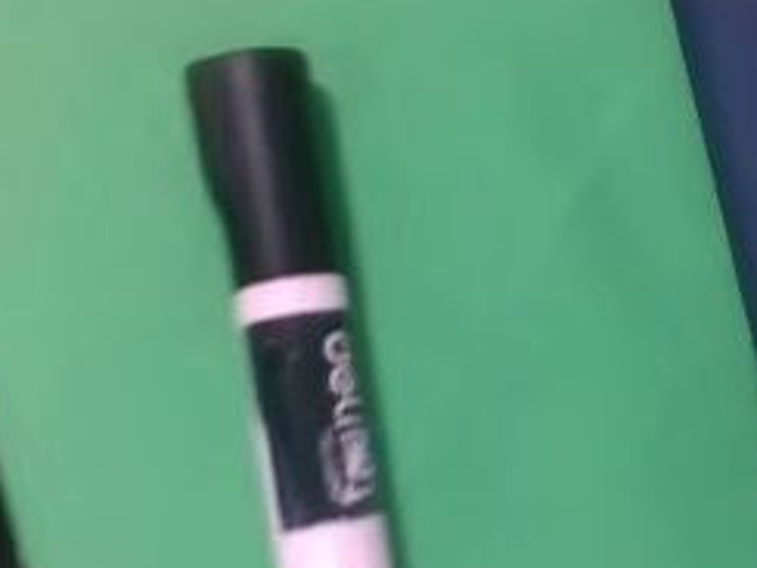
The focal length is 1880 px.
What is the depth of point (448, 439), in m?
0.262
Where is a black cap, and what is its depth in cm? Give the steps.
Pixel: (249, 94)
Edge pixels: (244, 50), (279, 277)
Apparent size = √((279 - 244)² + (277 - 50)²) = 230 px
Real size ≈ 3.1 cm
Distance = focal length · real size / apparent size = 1880 · 3.1 / 230 = 25.3 cm
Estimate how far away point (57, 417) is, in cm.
26.0
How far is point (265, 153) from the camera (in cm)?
25.1
